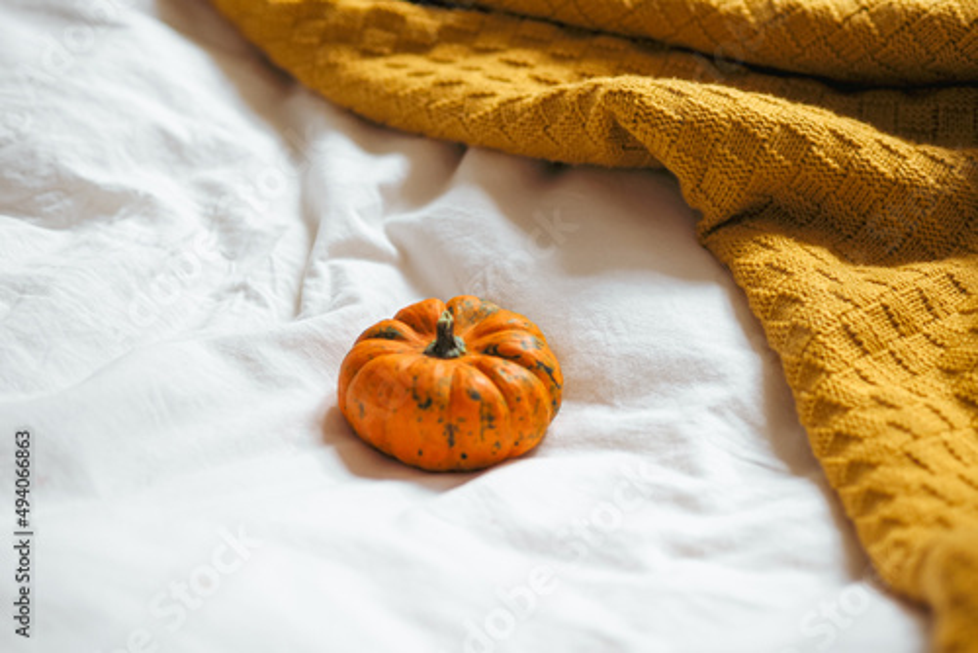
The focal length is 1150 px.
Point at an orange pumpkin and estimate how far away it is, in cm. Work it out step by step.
Pixel: (450, 386)
Opposite edges: (339, 388), (562, 382)
Span in pixels = √((562 - 339)² + (388 - 382)²) = 223 px
Actual span ≈ 9.0 cm
Depth = focal length × actual span / span in pixels = 1150 × 9.0 / 223 = 46.4 cm
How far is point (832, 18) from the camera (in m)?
0.548
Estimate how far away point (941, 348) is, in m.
0.467
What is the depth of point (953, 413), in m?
0.441
